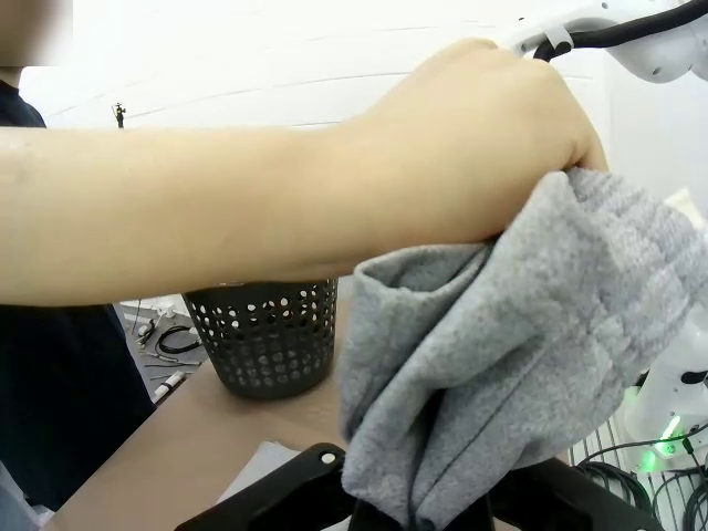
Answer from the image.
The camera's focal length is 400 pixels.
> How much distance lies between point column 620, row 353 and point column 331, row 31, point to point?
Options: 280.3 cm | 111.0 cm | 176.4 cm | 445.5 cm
176.4 cm
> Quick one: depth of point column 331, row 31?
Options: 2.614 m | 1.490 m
1.490 m
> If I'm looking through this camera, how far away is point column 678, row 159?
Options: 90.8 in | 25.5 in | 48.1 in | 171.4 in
48.1 in
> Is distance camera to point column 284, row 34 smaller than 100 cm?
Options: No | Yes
No
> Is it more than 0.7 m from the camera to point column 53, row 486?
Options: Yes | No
No
